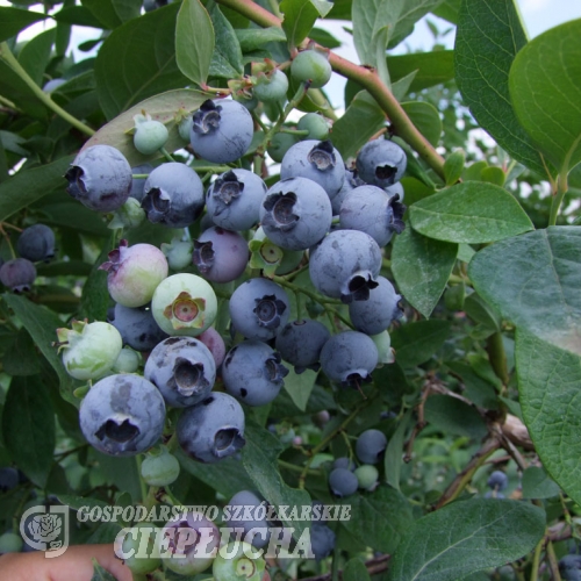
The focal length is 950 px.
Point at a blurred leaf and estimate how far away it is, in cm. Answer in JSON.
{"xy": [470, 214], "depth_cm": 22.1}
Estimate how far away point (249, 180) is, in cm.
21.6
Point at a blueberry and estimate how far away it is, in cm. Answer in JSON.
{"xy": [122, 415], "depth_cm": 19.0}
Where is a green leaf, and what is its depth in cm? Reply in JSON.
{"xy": [157, 112], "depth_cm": 23.3}
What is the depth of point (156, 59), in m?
0.279
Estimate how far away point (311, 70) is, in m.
0.236
